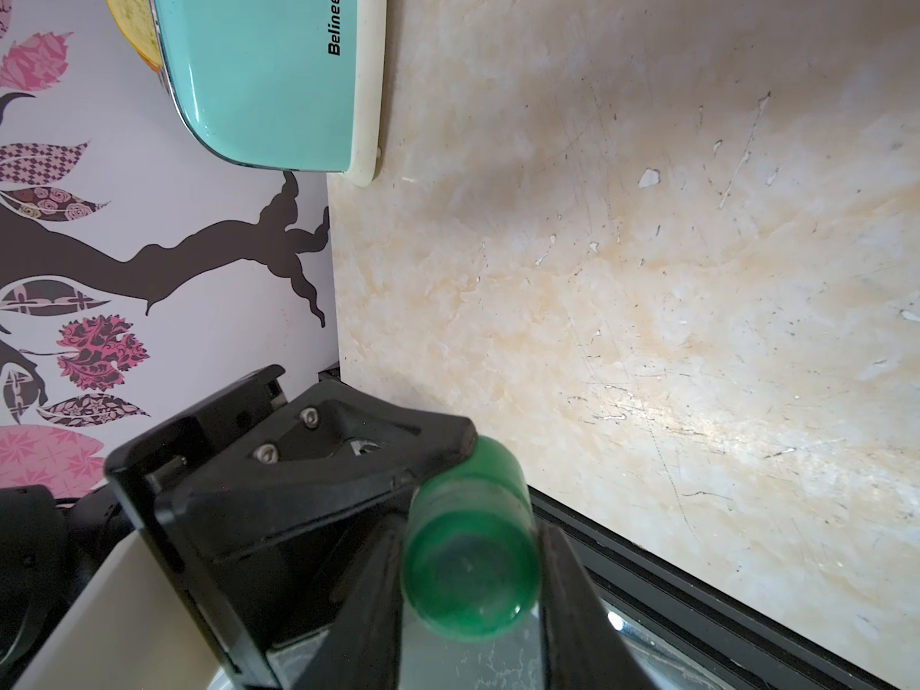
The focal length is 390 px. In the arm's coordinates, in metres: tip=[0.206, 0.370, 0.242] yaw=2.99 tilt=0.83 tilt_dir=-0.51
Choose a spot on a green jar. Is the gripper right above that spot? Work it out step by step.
Green jar: pixel (472, 552)
Going straight down, the gripper lands at: (466, 552)
Error right in the image ≈ 0.007 m
Error up in the image ≈ 0.007 m
Image right, in the arm's axes = (cos(yaw), sin(yaw)) = (cos(2.99), sin(2.99)) = (-0.989, 0.151)
Image up, in the arm's axes = (-sin(yaw), cos(yaw)) = (-0.151, -0.989)
Move = error right × image right + error up × image up = 0.007 × (-0.989, 0.151) + 0.007 × (-0.151, -0.989) = (-0.008, -0.006) m
New position = tip + move = (0.206, 0.370) + (-0.008, -0.006) = (0.198, 0.364) m
Distance to move = √((-0.008)² + (-0.006)²) = 0.010 m
Lined up (within 0.02 m)? 0.010 < 0.02, so yes
